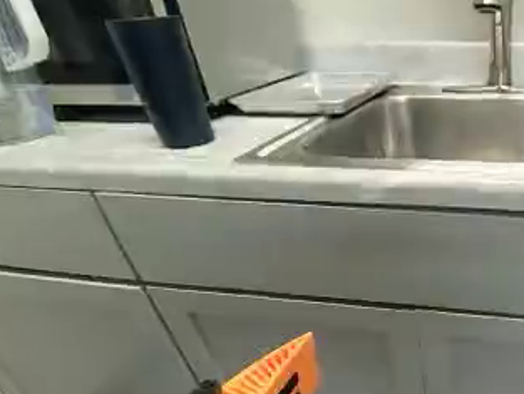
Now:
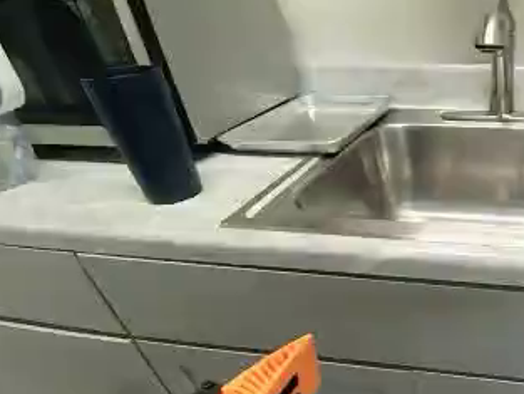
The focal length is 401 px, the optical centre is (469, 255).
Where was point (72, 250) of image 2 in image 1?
[90, 189]
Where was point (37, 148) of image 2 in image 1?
[55, 107]
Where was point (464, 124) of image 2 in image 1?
[464, 96]
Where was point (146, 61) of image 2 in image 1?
[166, 15]
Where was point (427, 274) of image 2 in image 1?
[430, 201]
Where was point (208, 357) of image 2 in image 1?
[217, 302]
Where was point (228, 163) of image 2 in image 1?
[238, 122]
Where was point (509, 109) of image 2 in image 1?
[507, 81]
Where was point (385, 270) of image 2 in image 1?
[390, 199]
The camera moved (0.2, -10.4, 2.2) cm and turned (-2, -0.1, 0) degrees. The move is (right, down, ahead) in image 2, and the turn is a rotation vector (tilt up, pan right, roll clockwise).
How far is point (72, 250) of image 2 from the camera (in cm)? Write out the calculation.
In image 1: (90, 189)
Lens distortion: too large to triangulate
Depth ≈ 53.0 cm
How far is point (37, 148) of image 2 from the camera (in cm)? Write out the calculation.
In image 1: (55, 107)
Lens distortion: too large to triangulate
Depth ≈ 70.7 cm
